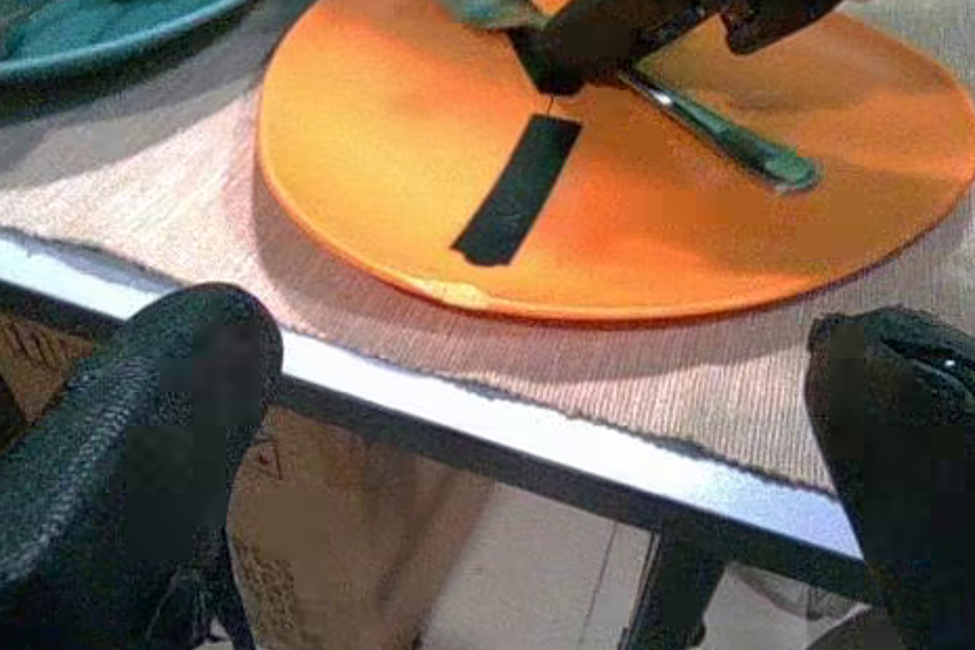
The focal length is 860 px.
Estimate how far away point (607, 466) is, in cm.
18.5
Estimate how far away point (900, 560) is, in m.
0.080
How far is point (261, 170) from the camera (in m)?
0.245
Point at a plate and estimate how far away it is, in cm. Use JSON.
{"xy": [399, 110], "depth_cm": 26.4}
